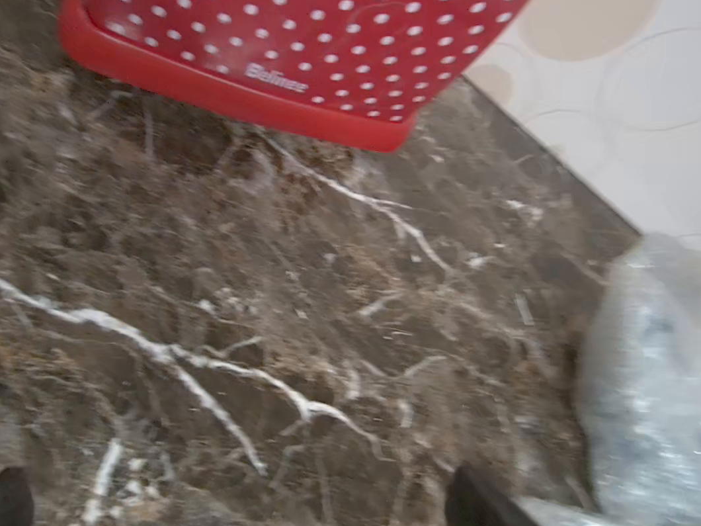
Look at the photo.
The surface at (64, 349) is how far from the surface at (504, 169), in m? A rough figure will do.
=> approx. 0.43 metres
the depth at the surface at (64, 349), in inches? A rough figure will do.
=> approx. 9 inches
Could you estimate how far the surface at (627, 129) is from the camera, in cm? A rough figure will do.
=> approx. 56 centimetres
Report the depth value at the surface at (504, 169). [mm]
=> approx. 498 millimetres
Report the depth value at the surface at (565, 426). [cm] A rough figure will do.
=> approx. 43 centimetres
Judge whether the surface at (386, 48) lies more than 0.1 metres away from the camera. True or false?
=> true
